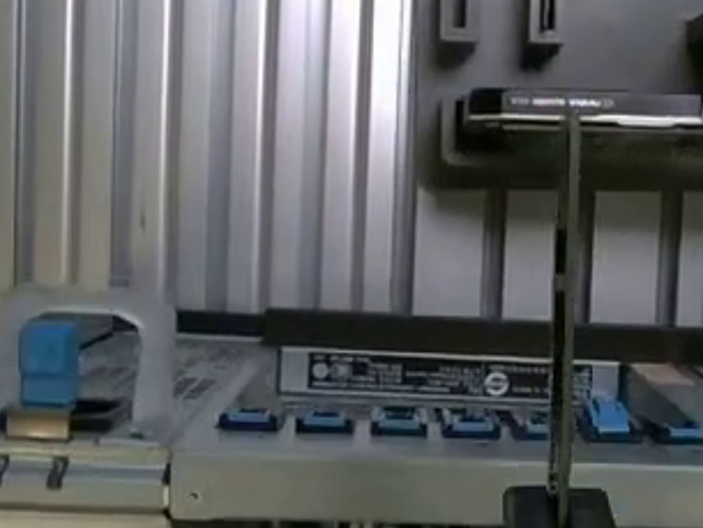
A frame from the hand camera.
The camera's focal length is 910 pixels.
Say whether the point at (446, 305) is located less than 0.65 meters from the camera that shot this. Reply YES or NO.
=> YES.
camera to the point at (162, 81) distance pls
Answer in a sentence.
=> The depth of the point at (162, 81) is 0.394 meters.
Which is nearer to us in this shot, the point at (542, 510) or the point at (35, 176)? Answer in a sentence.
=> Between the point at (542, 510) and the point at (35, 176), the one that comes first in depth is the point at (542, 510).
